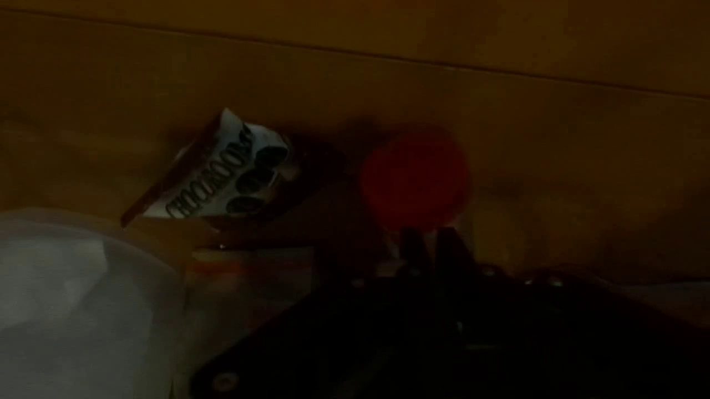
[INFO] camera depth of the red bottle at (415, 172): 18.3cm
[INFO] lens-to-spot at pixel (57, 58) distance: 18.9cm
[INFO] camera-to-spot at pixel (510, 226) distance: 27.7cm
[INFO] the packet at (239, 177) depth from viewpoint: 19.8cm
[INFO] distance from camera to the spot at pixel (41, 22): 17.5cm
[INFO] farther from lens, the spot at pixel (587, 62) or the spot at pixel (640, 257): the spot at pixel (640, 257)
